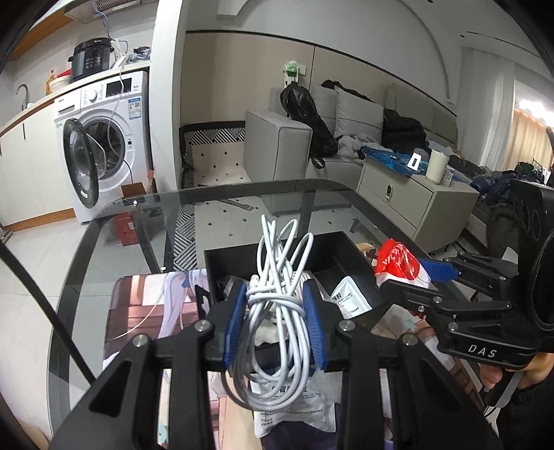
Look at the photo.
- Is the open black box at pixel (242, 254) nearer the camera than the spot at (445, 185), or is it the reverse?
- The open black box at pixel (242, 254)
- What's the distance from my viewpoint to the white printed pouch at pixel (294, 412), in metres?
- Roughly 0.144 m
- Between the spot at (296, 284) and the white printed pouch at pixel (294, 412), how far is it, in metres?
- Roughly 0.141 m
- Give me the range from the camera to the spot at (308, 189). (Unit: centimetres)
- Roughly 58.8 cm
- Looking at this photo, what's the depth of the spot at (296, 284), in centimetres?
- Roughly 12.3 cm
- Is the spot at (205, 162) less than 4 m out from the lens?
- Yes
